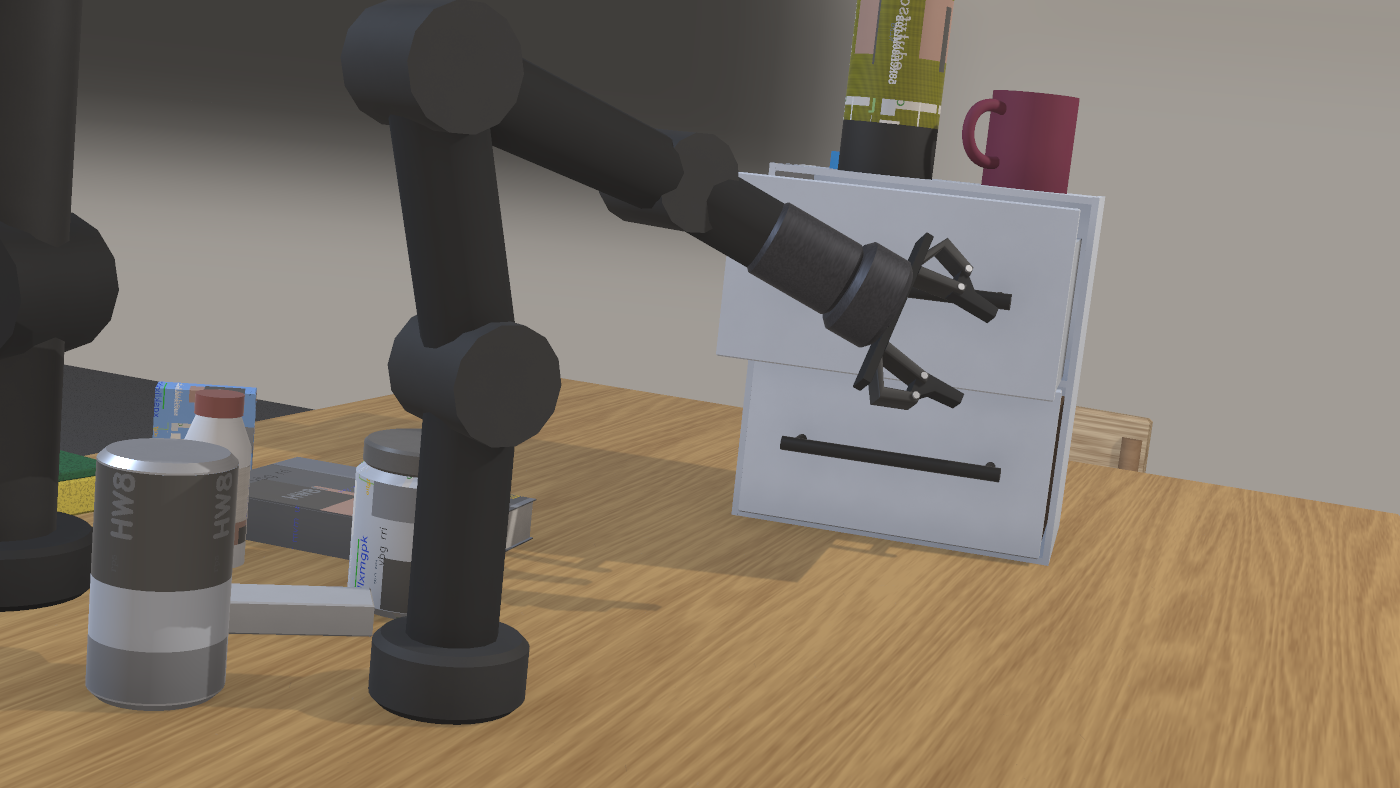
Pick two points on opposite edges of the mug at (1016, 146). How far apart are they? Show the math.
Actual size ≈ 7.5 cm
Edges: (1012, 187), (1023, 91)
Size in the image = √((1023 − 1012)² + (187 − 91)²) = 97 px
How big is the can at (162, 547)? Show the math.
Actual size ≈ 13.1 cm
Edges: (155, 710), (168, 438)
Size in the image = √((168 − 155)² + (710 − 438)²) = 272 px
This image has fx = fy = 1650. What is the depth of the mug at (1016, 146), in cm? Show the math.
Distance from the camera = focal length × actual size / size in the image = 1650 × 7.5 / 97 = 127.6 cm
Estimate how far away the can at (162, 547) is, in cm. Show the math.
Distance from the camera = focal length × actual size / size in the image = 1650 × 13.1 / 272 = 79.5 cm
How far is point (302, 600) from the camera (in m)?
0.930
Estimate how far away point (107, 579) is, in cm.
78.3
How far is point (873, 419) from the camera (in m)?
1.292
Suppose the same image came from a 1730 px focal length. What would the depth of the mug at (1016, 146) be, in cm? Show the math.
Distance from the camera = focal length × actual size / size in the image = 1730 × 7.5 / 97 = 133.8 cm
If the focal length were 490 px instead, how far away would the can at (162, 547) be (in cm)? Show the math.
Distance from the camera = focal length × actual size / size in the image = 490 × 13.1 / 272 = 23.6 cm
